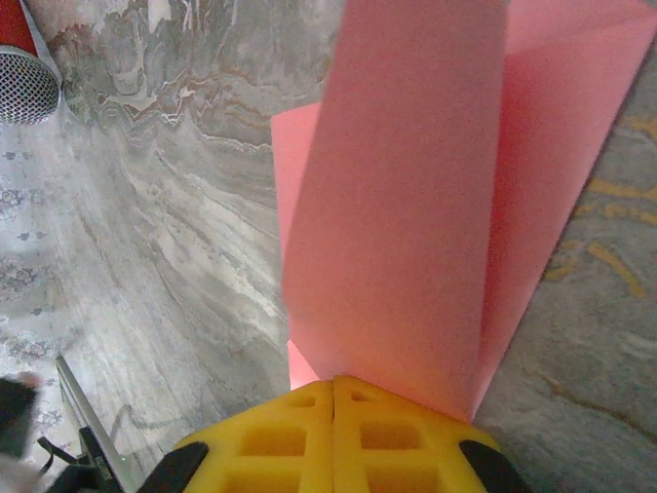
### How far does the camera sit from pixel column 340, row 156 (inches)?
3.2 inches or so.

### what is distance of the table at column 154, row 226 to the camera
(in inches)
Maybe 7.2 inches.

### Range to pixel column 260, row 240 (inches)?
Around 4.5 inches.

### What's the depth of pixel column 354, row 66 in this frame (inches)?
It's about 3.0 inches away.

### Please report the distance between the lens and pixel column 395, row 68. (in inches)
2.7 inches.

### So how far away from us is pixel column 131, row 432 in this picture (inches)?
Its depth is about 11.4 inches.

